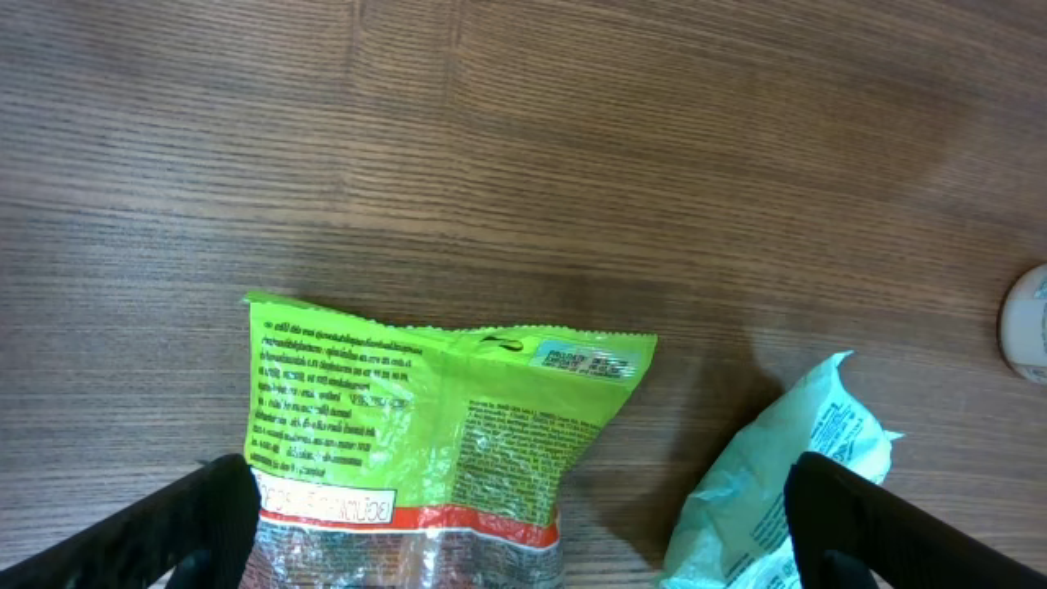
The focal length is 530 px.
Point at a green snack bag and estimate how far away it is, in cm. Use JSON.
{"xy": [422, 426], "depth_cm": 17.9}
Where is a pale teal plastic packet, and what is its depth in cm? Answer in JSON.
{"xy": [732, 545], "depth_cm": 21.4}
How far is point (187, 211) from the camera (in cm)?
18.5
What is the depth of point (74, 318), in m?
0.178
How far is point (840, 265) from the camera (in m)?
0.257
